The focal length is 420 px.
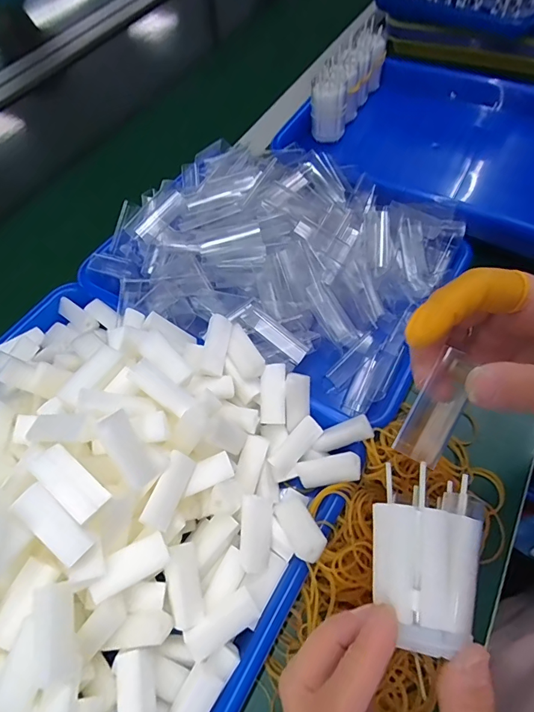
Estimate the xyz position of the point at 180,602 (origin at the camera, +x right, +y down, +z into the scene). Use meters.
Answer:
(-0.052, 0.148, 0.252)

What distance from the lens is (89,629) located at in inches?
8.93

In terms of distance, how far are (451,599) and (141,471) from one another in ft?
0.555

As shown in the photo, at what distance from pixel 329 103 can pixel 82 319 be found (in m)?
0.361

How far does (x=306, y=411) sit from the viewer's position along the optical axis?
323 millimetres

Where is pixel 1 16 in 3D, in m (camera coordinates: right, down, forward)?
(-0.970, -1.241, 1.532)

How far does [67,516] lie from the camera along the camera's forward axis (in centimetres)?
22.1

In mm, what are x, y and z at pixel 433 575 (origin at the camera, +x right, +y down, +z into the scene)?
(69, 91, 174)

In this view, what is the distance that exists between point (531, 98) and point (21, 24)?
6.132 feet

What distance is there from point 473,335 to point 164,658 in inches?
10.36

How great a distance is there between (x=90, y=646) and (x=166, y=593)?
4.6cm

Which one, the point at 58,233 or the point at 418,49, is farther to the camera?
the point at 58,233

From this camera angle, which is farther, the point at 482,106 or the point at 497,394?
the point at 482,106

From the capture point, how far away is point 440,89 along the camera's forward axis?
56.5 cm

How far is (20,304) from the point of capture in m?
1.778

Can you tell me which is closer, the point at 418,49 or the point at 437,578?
the point at 437,578

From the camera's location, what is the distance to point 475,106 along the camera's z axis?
56.4cm

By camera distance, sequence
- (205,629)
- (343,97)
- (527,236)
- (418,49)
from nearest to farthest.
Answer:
1. (205,629)
2. (527,236)
3. (343,97)
4. (418,49)

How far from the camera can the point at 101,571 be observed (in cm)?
22.8

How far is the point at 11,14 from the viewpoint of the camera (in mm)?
1541

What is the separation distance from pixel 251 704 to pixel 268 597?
0.068 m

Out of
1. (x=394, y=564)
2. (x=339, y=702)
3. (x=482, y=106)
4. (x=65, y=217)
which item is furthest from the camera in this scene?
(x=65, y=217)

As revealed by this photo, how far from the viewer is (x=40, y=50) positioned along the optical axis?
1.665m
